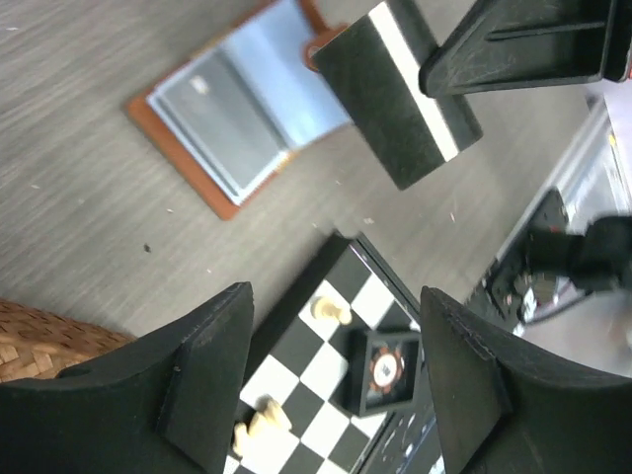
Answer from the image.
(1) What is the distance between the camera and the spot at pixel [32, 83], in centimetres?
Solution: Close to 25.7 cm.
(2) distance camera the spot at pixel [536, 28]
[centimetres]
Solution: Its depth is about 18.6 cm.
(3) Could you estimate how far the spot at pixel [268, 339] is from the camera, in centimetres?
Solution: Looks like 32.7 cm.
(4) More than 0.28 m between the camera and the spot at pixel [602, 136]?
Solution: Yes.
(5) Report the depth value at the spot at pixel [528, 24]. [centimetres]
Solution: 18.7 cm or so.
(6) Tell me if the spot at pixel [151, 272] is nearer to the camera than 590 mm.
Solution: Yes.
